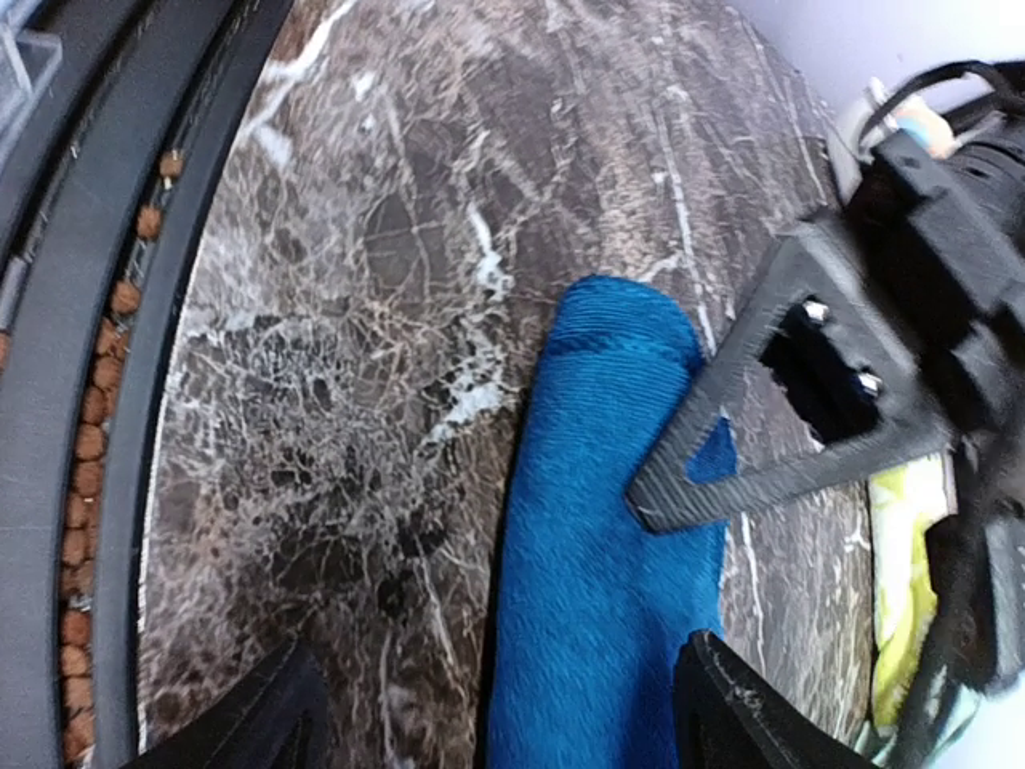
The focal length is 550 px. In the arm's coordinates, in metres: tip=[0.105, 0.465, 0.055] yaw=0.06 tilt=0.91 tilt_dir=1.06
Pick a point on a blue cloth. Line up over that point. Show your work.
Blue cloth: at (602, 599)
Going straight down, the gripper lands at: (402, 630)
Offset right in the image: about 0.032 m
Offset up in the image: about 0.009 m
Image right, in the arm's axes = (cos(yaw), sin(yaw)) = (cos(0.06), sin(0.06)) = (0.998, 0.060)
Image up, in the arm's axes = (-sin(yaw), cos(yaw)) = (-0.060, 0.998)
Move = offset right * image right + offset up * image up = 0.032 * (0.998, 0.060) + 0.009 * (-0.060, 0.998) = (0.031, 0.011) m
Goal = tip + move = (0.105, 0.465) + (0.031, 0.011) = (0.136, 0.476) m
Length of the move = sqrt(0.031^2 + 0.011^2) = 0.033 m
Lined up before the move (within 0.02 m)? 0.033 >= 0.02, so no
